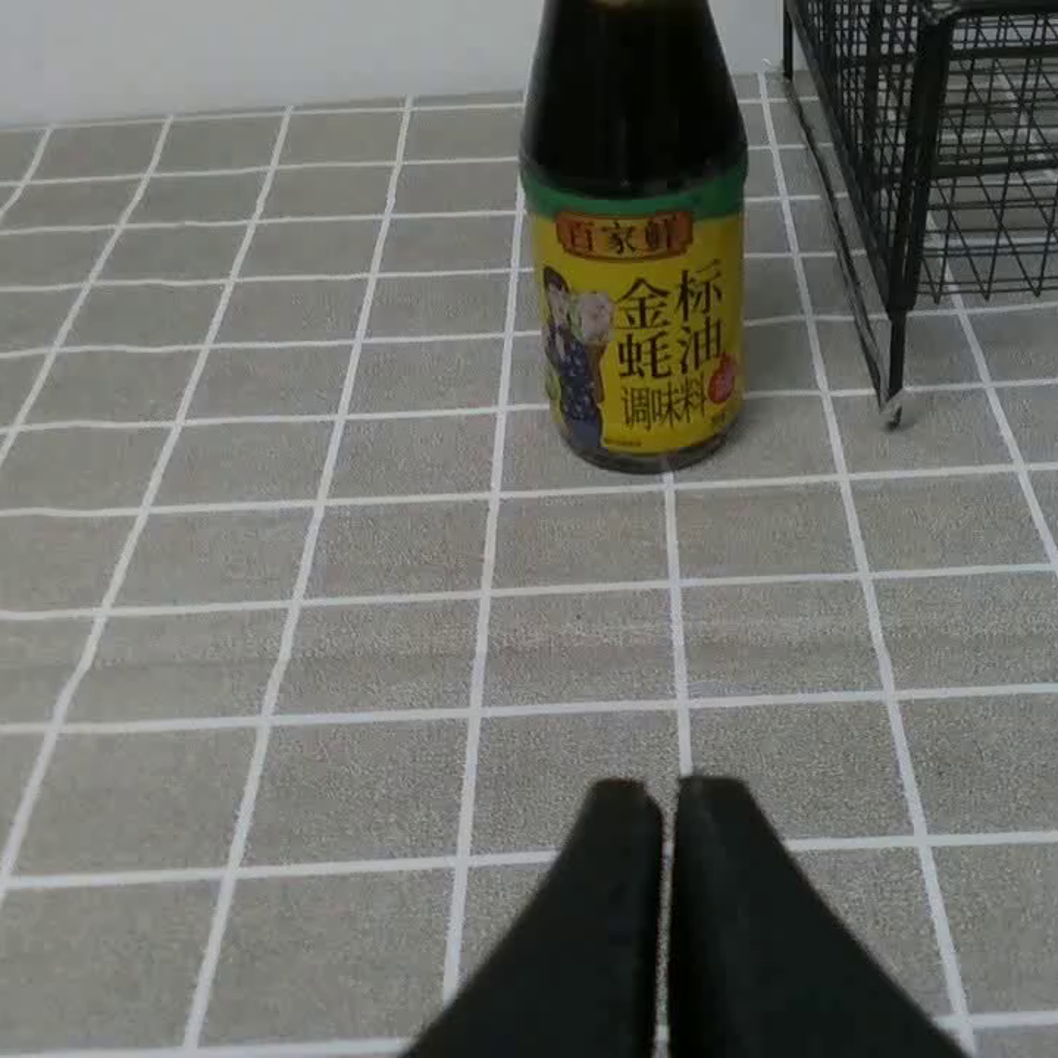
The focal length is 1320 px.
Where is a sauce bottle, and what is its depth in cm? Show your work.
Position in the image: (635, 149)
Endpoints: (531, 235), (742, 235)
Span in pixels = 742 - 531 = 211 px
True span ≈ 5.4 cm
Distance from the camera = focal length × true span / span in pixels = 1320 × 5.4 / 211 = 33.8 cm
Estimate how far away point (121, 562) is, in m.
0.35
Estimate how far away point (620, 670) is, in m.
0.32
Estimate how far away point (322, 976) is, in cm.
26.3
